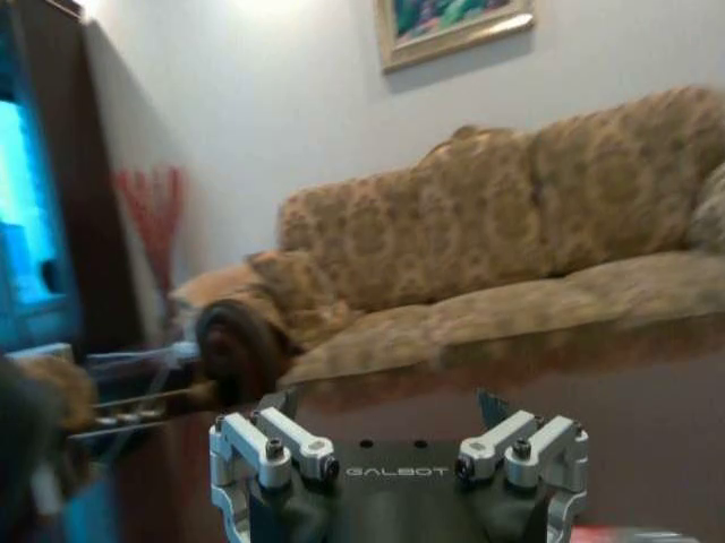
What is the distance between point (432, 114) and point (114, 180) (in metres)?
1.998

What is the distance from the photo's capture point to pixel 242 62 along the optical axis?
213.1 centimetres

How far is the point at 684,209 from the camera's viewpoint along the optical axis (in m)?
1.489

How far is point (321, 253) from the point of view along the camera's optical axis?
180.4 centimetres

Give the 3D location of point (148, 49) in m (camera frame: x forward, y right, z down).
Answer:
(2.225, -1.327, -1.040)

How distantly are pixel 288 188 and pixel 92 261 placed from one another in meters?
1.182

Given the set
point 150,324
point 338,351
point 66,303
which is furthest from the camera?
point 150,324

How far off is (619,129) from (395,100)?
105.1 centimetres

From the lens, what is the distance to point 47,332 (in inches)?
81.19

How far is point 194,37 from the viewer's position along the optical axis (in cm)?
217.0

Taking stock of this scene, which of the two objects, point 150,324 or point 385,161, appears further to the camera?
point 150,324

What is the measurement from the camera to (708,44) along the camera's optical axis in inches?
68.17

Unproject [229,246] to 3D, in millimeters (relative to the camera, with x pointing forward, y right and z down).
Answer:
(2245, -839, -141)

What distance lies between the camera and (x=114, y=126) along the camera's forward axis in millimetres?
2311

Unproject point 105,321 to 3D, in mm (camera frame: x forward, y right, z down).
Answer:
(2165, -1548, 202)

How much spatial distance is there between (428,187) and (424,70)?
55.7 cm

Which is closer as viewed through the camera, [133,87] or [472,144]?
[472,144]

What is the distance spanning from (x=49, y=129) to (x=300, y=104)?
1.340 metres

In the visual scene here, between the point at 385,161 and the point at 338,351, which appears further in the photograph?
the point at 385,161

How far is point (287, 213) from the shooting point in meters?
1.858

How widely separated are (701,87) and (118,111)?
305.4cm

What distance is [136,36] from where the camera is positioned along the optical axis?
2.232 metres

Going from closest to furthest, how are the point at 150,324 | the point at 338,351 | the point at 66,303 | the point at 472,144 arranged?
the point at 338,351 < the point at 472,144 < the point at 66,303 < the point at 150,324
